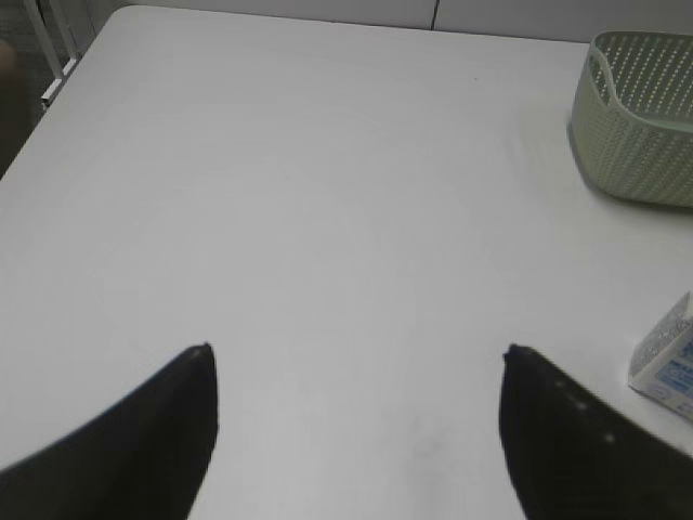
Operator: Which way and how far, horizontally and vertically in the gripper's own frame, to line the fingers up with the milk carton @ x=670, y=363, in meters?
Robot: 0.193 meters right and 0.110 meters down.
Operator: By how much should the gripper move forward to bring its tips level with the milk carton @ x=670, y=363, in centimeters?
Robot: 18.2 centimeters.
